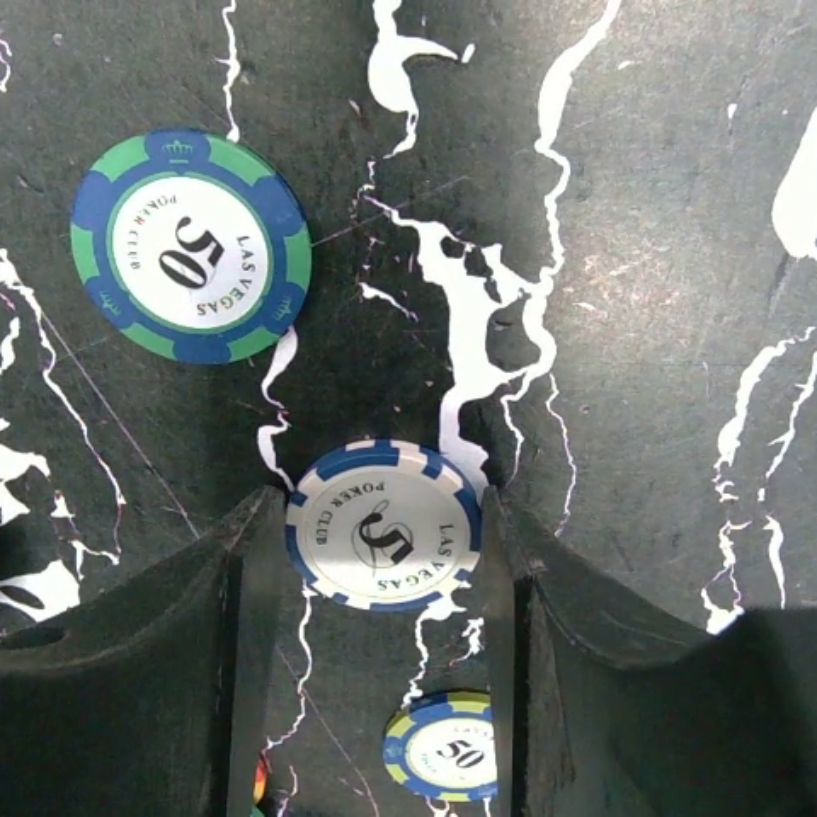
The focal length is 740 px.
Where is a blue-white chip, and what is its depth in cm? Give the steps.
Position in the image: (382, 514)
Endpoints: (383, 439), (383, 610)
Apparent size = 610 - 439 = 171 px
True size ≈ 3.6 cm
Depth = focal length × true size / apparent size = 740 × 3.6 / 171 = 15.6 cm
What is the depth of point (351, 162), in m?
0.12
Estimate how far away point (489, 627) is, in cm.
15.8
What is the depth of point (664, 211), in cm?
12.2
